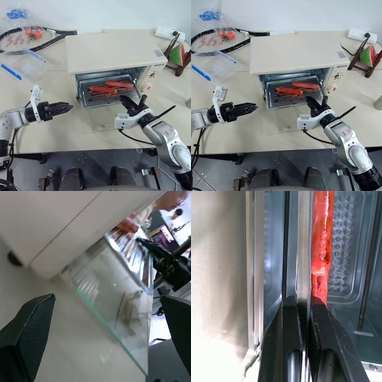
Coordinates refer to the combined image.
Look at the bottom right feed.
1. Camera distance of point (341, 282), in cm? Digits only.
33.0
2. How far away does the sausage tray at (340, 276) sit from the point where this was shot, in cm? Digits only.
32.9
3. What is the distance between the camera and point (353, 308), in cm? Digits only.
32.0
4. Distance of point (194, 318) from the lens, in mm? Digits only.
139
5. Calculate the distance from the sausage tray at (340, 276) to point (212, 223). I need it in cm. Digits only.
26.1
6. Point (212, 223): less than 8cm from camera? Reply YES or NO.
NO
